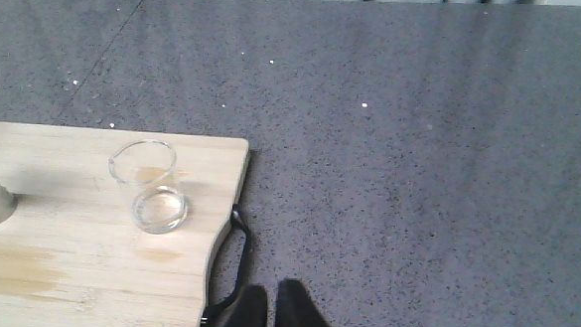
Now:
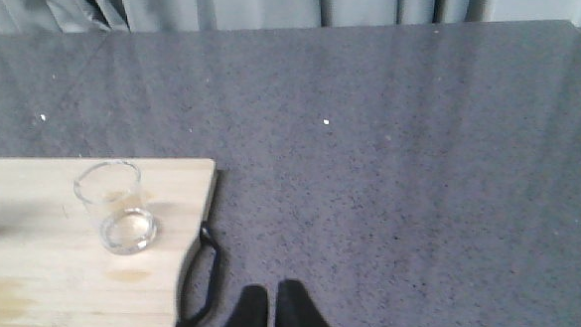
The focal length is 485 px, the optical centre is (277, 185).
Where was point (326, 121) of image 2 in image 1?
[364, 105]
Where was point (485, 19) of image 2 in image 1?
[538, 1]
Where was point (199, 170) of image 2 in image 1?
[232, 150]
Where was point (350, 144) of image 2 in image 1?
[387, 131]
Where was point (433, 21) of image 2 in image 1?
[482, 1]
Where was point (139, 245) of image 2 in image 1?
[170, 224]
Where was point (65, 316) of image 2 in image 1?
[94, 292]
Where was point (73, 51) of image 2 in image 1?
[108, 13]
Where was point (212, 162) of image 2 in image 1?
[245, 142]
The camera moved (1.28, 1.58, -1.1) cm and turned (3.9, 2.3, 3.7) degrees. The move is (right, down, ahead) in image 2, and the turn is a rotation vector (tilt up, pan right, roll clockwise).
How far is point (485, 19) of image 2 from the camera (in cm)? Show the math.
Same point in image 1: (538, 1)
Lens distortion: small
Corrected for the turn = (538, 1) rotated by (-3.9, -2.3, -3.7) degrees = (497, 26)
Shift in x = 497 - 485 = 12 px
Pixels from centre = 497 - 277 = 220 px
Depth = (focal length × move right - pixels from centre × move ahead) / shift = (485 × 1.28 - 220 × (-1.1)) / 12 = (620.8 - (-242)) / 12 = 862.8 / 12 = 71.9 cm
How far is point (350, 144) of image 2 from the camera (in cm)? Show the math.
Same point in image 1: (387, 131)
Lens distortion: small
Corrected for the turn = (387, 131) rotated by (-3.9, -2.3, -3.7) degrees = (364, 158)
Shift in x = 364 - 350 = 14 px
Pixels from centre = 364 - 277 = 87 px
Depth = (focal length × move right - pixels from centre × move ahead) / shift = (485 × 1.28 - 87 × (-1.1)) / 14 = (620.8 - (-95.7)) / 14 = 716.5 / 14 = 51.2 cm
